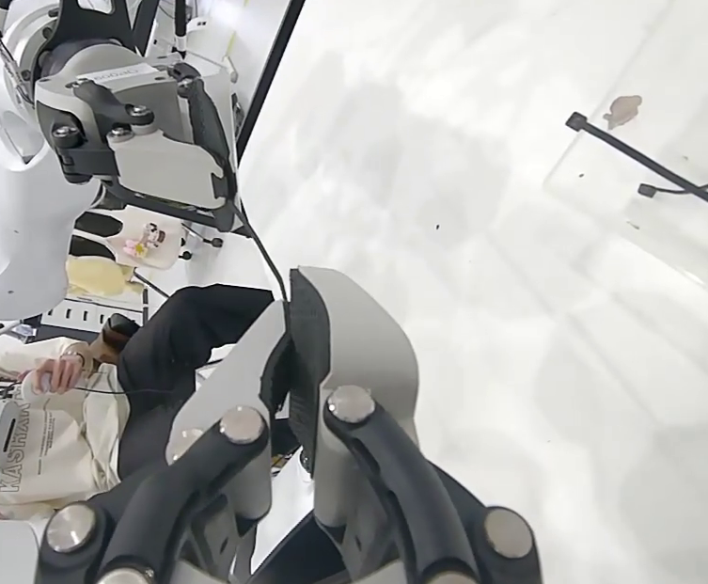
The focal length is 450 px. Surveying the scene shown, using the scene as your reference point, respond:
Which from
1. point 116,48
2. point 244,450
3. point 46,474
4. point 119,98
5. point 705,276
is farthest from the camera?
point 46,474

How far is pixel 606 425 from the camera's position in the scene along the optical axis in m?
0.174

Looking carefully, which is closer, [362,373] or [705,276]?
[362,373]

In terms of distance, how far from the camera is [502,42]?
24.4cm

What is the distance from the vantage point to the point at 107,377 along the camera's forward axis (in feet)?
2.858

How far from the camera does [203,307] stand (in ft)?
2.706

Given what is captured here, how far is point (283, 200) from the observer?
0.417m

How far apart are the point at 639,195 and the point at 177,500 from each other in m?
0.184

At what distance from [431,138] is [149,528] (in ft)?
0.844

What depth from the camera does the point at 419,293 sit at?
262mm

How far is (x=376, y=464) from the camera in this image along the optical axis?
7.7 cm

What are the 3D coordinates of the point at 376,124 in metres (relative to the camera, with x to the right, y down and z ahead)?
(0.015, -0.118, 0.325)

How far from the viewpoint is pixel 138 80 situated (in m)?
0.188

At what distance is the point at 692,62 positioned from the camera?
17.0cm

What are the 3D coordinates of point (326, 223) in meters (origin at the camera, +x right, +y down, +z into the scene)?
(-0.023, -0.052, 0.352)

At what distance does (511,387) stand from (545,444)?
0.084 feet

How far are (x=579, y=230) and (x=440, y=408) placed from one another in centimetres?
10.4

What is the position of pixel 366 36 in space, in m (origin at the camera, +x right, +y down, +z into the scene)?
(0.009, -0.201, 0.353)

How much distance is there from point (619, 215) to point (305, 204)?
251mm

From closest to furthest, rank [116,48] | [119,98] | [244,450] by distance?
[244,450] → [119,98] → [116,48]

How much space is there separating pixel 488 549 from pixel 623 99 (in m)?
0.185

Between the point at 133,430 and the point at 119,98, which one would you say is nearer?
the point at 119,98

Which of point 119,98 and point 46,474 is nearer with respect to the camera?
point 119,98
